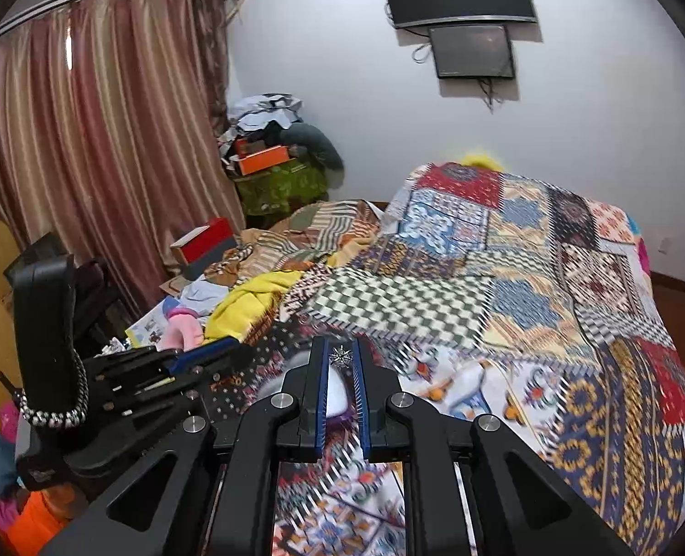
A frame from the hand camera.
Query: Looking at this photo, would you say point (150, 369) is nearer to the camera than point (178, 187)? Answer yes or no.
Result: Yes
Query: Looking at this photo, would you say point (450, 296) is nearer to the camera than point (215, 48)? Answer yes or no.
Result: Yes
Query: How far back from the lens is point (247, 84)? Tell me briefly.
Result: I'd say 1.70 m.
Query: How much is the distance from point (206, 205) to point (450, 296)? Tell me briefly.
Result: I'd say 1.74 m.
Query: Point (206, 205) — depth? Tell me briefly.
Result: 1.67 m, roughly.
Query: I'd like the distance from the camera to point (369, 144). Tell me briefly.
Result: Close to 1.57 m.
